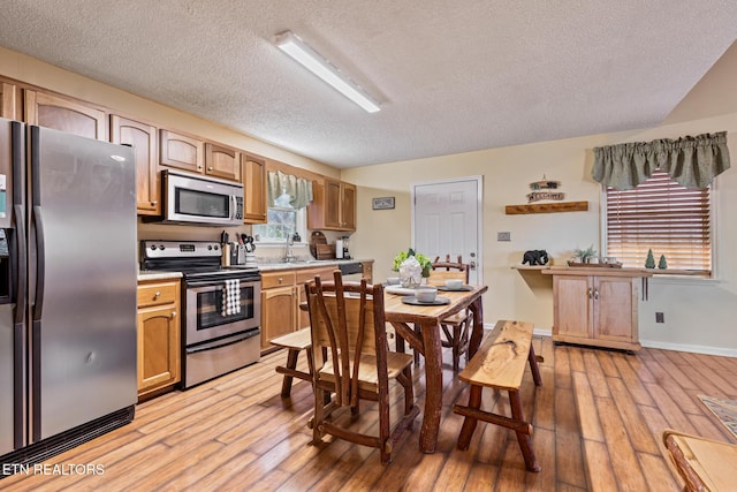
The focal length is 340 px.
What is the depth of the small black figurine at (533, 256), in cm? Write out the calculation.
Edge pixels: (522, 257), (549, 257)
True size ≈ 33.0 cm
Apparent size = 549 − 522 = 27 px
Depth = focal length × true size ÷ apparent size = 340 × 33.0 ÷ 27 = 415.6 cm
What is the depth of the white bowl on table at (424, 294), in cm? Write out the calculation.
Edge pixels: (414, 294), (437, 294)
True size ≈ 14.4 cm
Apparent size = 437 − 414 = 23 px
Depth = focal length × true size ÷ apparent size = 340 × 14.4 ÷ 23 = 212.9 cm
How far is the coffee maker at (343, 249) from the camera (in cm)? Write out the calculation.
Edge pixels: (342, 236), (342, 259)
True size ≈ 35.9 cm
Apparent size = 259 − 236 = 23 px
Depth = focal length × true size ÷ apparent size = 340 × 35.9 ÷ 23 = 530.7 cm
